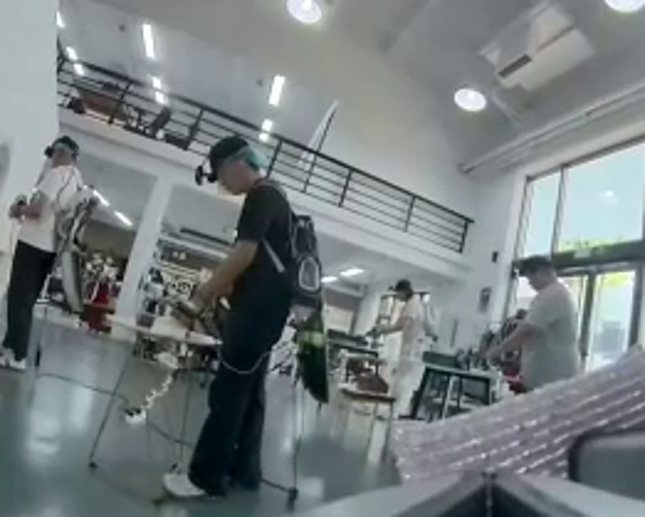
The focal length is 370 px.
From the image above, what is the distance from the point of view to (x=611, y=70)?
372.2 cm

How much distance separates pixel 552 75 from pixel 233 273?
5218 millimetres

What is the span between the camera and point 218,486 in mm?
1497

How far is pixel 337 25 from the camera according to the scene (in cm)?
595.1

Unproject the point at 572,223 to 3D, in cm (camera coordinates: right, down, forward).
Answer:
(357.4, -59.1, 460.7)

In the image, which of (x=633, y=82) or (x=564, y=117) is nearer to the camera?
(x=633, y=82)

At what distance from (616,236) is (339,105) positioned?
15.769 feet

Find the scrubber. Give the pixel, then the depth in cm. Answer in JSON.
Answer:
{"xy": [530, 431], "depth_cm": 11.1}

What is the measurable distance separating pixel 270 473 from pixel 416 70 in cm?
627.7

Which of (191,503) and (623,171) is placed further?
(623,171)

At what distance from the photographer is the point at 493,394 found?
2.17m

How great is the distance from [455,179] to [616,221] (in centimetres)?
325.6

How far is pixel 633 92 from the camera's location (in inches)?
128.91

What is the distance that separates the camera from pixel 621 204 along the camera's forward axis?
149.37 inches

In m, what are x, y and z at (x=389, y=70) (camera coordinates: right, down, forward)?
(0.961, -3.289, 6.224)

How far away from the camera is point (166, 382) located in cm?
352.0

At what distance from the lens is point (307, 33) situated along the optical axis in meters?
5.94

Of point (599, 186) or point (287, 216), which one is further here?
point (599, 186)
